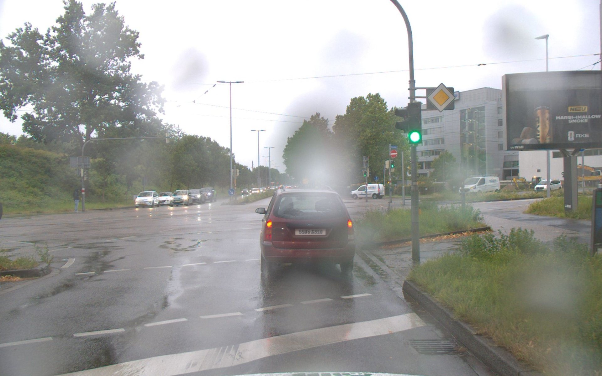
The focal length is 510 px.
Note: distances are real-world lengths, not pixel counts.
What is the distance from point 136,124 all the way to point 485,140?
5257 cm

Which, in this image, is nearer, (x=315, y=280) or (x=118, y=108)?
(x=315, y=280)

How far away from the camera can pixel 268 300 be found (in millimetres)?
7869

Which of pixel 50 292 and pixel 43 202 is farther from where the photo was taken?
pixel 43 202

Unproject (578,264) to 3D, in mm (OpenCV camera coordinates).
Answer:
(3656, 1021, 6792)

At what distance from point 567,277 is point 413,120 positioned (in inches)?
199

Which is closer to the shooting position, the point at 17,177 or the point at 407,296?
the point at 407,296

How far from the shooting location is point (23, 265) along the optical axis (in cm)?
884

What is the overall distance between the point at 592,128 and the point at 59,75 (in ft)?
174

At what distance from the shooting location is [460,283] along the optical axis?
21.0ft

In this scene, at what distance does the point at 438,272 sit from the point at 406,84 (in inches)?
179

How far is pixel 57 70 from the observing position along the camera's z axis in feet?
185

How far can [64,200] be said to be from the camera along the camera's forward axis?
152 feet

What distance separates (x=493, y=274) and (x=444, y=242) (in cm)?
572

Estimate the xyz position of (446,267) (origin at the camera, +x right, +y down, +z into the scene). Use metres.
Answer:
(2.03, 1.13, 7.30)

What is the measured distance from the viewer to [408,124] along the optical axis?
34.5 ft

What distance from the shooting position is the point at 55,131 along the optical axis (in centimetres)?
5529

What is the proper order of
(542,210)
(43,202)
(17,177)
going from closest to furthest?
(542,210)
(43,202)
(17,177)

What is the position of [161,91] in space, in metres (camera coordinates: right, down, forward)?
(-16.65, -10.24, 58.48)

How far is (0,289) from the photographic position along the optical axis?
8.10 m

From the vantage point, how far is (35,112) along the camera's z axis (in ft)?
164

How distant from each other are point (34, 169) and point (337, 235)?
56.6m

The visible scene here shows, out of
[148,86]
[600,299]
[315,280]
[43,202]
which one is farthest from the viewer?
[148,86]
